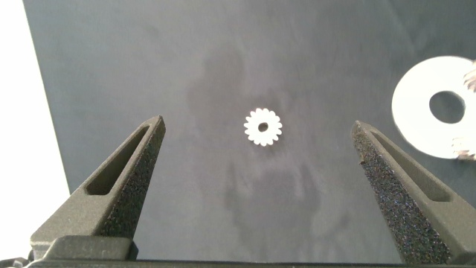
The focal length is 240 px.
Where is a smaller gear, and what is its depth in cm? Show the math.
Location: (263, 125)
Edge pixels: (255, 143), (271, 111)
Apparent size = sqrt((271 - 255)^2 + (143 - 111)^2) = 36 px
Actual size: about 4.9 cm
Depth = focal length * actual size / apparent size = 240 * 4.9 / 36 = 32.7 cm
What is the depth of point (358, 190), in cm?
33.8
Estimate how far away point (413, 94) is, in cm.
34.2
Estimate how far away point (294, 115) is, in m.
0.363
